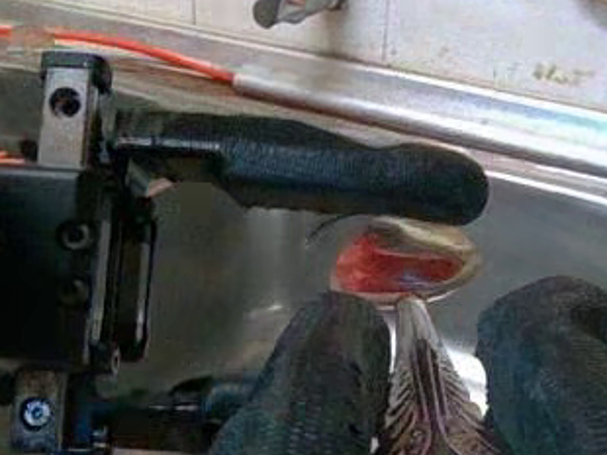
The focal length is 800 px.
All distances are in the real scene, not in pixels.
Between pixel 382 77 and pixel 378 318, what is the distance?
51.0 centimetres

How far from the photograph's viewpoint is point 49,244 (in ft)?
0.46

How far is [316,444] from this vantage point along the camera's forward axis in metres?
0.07

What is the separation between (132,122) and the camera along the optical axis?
0.16m

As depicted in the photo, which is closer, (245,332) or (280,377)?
(280,377)

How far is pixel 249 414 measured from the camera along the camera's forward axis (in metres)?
0.07

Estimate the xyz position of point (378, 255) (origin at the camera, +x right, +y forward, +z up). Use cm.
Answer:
(1.7, 18.0, -0.7)

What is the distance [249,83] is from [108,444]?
0.49 meters

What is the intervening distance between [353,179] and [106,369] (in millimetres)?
63

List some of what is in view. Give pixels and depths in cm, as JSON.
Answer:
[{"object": "metal spoon", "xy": [418, 452], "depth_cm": 8.8}]

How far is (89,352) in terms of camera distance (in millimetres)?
146

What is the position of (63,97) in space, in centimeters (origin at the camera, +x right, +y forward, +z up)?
(-4.3, 14.9, 2.4)

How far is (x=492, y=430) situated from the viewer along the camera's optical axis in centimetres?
8.5

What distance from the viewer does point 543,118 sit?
0.53 meters

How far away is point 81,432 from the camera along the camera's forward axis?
157 millimetres

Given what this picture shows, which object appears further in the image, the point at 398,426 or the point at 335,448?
the point at 398,426

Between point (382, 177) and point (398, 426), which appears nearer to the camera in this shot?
point (398, 426)

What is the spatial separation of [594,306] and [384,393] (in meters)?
0.03
